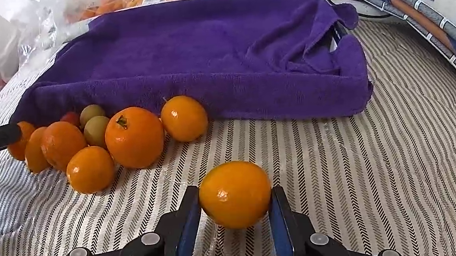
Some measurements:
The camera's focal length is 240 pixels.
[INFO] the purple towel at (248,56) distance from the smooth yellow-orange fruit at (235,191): 0.161 metres
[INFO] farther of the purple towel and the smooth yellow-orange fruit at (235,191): The purple towel
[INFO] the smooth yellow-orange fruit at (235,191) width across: 0.032 metres
